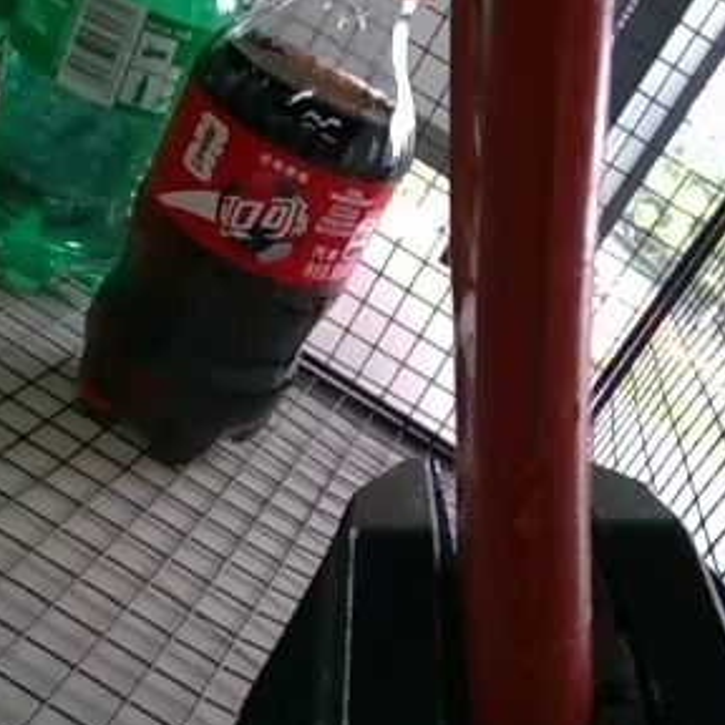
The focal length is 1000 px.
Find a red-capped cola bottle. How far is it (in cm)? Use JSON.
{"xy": [247, 182], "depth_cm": 23.8}
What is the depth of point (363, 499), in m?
0.080
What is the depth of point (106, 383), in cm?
26.7
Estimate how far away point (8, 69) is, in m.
0.289
